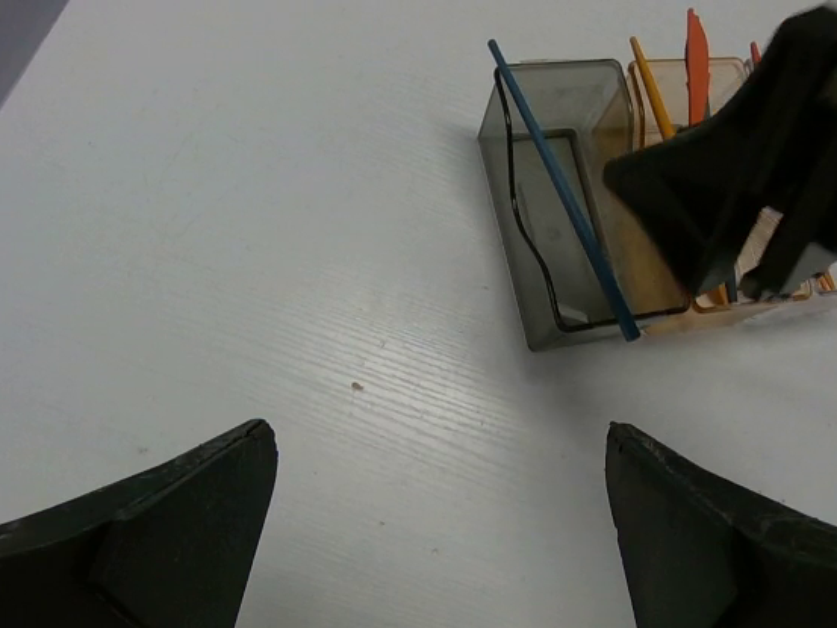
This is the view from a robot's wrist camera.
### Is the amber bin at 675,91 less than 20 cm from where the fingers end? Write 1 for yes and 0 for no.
0

